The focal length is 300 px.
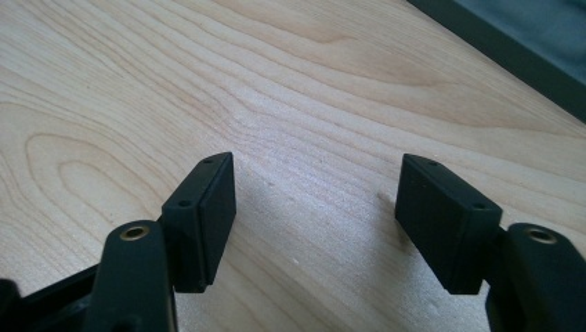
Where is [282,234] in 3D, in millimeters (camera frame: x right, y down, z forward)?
(-3, 23, 103)

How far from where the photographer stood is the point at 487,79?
0.452ft

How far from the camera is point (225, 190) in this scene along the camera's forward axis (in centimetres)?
8.4

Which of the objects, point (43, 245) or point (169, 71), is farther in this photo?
point (169, 71)

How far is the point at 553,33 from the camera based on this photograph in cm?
13.0

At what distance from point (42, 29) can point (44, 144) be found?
0.252 ft

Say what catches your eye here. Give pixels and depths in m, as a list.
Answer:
- dark strip (525, 47): 0.130 m

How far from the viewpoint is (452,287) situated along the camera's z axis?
7.1 cm

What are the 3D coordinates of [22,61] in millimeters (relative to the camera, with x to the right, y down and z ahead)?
(-130, -50, 144)

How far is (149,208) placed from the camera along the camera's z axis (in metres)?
0.108

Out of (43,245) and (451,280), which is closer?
(451,280)

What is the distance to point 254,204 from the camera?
108 millimetres

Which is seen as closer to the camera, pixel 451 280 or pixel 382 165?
pixel 451 280

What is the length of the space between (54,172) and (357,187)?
0.116 meters

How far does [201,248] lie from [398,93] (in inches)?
4.23

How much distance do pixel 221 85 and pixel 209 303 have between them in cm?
9.0

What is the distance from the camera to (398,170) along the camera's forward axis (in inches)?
4.51

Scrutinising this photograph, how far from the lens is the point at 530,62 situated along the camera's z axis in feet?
0.432
